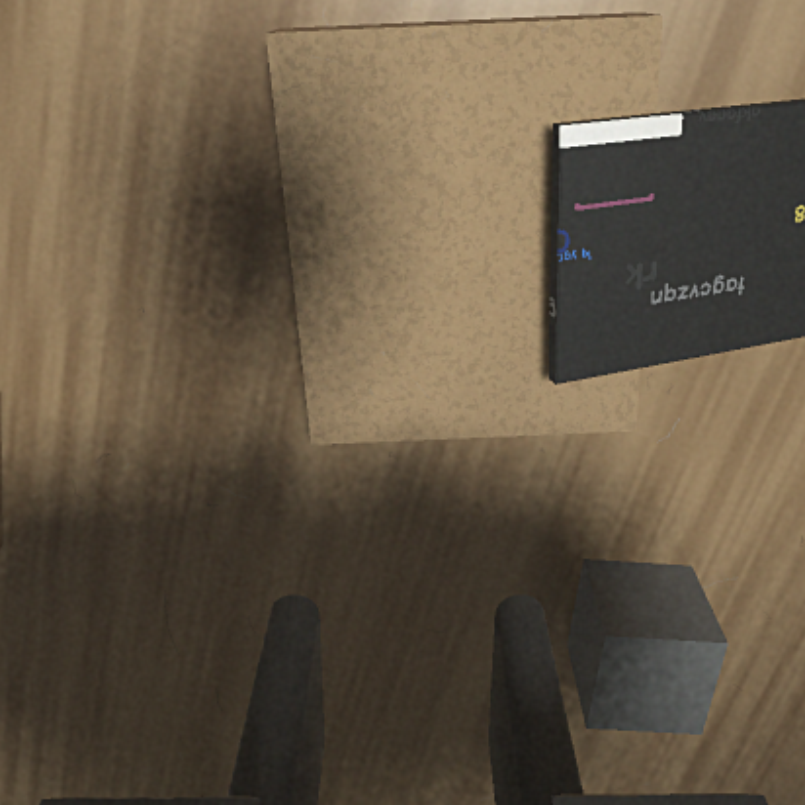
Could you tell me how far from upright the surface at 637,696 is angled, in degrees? 90
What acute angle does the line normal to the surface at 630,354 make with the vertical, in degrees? 18
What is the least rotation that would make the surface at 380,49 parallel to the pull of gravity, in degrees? 90
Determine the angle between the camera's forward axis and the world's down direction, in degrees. 27
